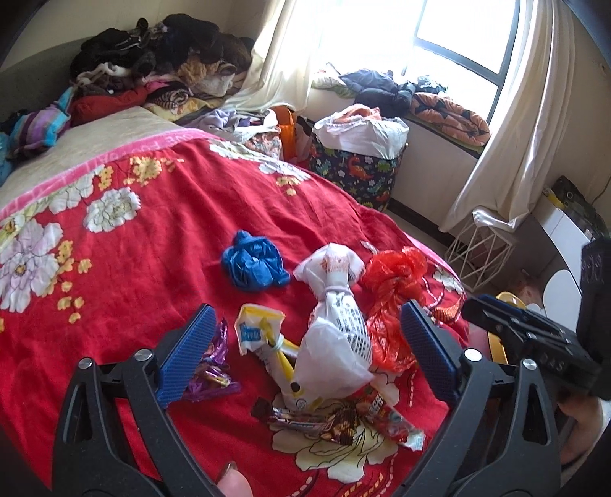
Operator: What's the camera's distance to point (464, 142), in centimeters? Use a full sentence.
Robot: Point (464, 142) has a depth from the camera of 110.5 centimeters.
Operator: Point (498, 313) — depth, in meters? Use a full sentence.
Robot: The camera sees point (498, 313) at a depth of 0.125 meters.
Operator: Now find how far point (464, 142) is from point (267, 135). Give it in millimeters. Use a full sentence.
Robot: A string stretched from point (267, 135) to point (464, 142) would measure 1226 millimeters.
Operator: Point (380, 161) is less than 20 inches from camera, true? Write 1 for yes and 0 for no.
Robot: 0
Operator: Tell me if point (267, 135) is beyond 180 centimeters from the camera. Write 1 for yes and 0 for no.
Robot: 0
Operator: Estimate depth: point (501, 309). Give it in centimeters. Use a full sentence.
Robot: The camera sees point (501, 309) at a depth of 12.8 centimeters.
